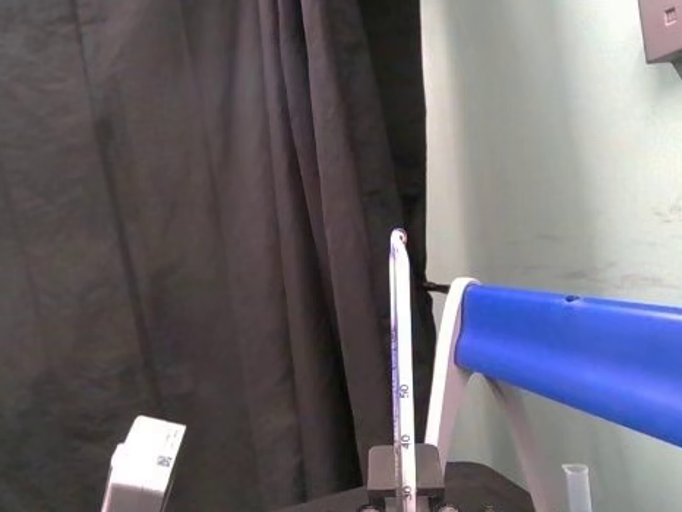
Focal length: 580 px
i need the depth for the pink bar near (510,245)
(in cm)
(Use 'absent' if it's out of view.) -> absent
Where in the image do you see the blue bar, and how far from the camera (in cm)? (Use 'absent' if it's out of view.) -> (596,364), 33.9 cm
